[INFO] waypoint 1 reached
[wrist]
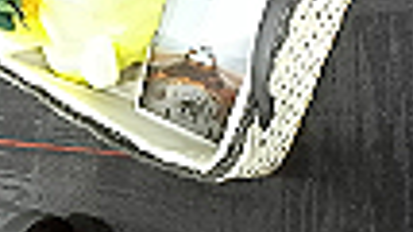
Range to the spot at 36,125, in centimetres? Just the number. 63.8
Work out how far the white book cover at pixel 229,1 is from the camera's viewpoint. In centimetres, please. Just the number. 37.8
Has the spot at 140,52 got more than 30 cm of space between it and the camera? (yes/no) yes
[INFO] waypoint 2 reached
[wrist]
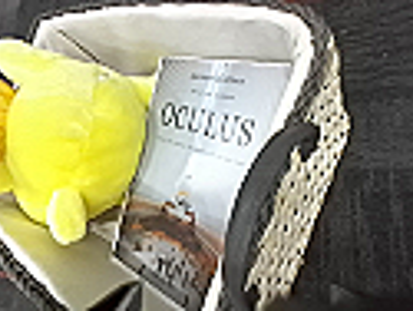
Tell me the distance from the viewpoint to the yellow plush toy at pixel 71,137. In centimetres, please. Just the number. 27.9
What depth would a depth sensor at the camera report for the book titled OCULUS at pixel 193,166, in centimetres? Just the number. 30.5
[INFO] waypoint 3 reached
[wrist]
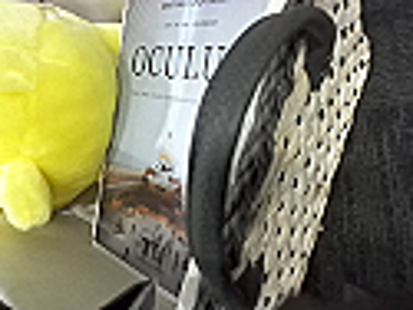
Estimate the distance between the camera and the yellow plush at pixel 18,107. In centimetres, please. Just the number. 22.4
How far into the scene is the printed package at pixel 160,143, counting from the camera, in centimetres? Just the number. 25.0
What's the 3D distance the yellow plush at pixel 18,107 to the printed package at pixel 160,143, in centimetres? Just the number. 11.5
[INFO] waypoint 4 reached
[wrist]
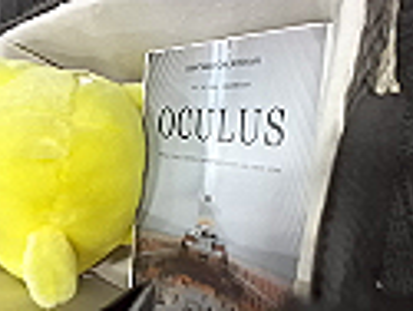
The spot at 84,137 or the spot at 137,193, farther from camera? spot at 137,193
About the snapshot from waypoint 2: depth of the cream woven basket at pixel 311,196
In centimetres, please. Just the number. 28.6
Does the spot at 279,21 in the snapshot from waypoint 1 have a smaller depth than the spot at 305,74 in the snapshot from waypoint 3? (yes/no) no
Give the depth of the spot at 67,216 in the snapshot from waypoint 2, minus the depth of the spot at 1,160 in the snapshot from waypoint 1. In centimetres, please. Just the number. -38.1
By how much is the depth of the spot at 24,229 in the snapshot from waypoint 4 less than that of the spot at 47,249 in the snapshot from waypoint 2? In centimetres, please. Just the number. 8.2
